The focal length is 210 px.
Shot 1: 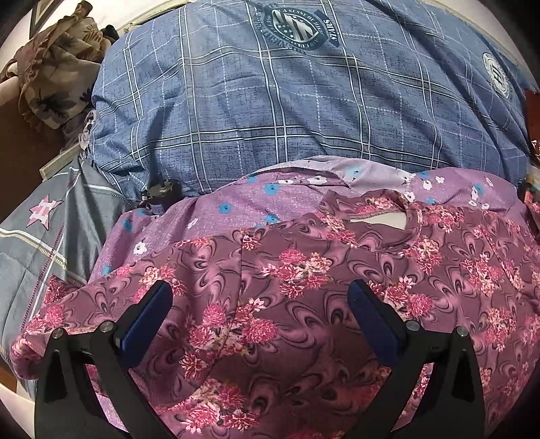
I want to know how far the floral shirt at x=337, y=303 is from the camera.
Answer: 16.3 centimetres
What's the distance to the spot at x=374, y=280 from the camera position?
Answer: 17.2 centimetres
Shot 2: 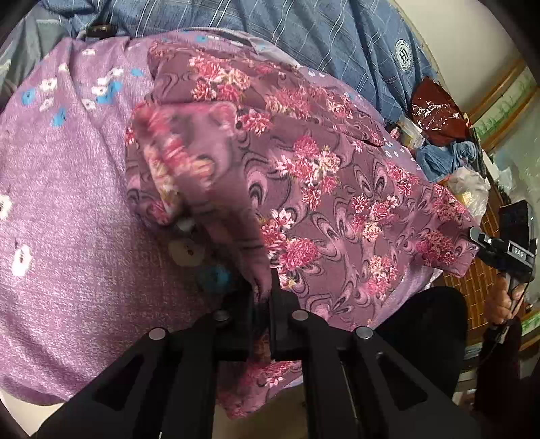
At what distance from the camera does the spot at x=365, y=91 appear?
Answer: 46.7 centimetres
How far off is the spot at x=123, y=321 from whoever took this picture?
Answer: 7.4 centimetres
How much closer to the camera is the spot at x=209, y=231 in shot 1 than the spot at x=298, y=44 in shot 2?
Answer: 6.4 centimetres
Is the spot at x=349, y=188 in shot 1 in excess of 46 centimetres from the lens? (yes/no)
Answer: No
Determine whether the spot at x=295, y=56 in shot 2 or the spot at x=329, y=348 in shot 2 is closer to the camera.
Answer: The spot at x=329, y=348 in shot 2
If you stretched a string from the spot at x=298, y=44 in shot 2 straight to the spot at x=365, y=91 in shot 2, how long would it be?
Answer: 26.1 centimetres
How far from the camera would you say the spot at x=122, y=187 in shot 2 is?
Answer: 9.8 centimetres
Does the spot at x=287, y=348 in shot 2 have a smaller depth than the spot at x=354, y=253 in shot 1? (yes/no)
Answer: Yes
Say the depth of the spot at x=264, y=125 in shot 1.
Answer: 30.9 centimetres
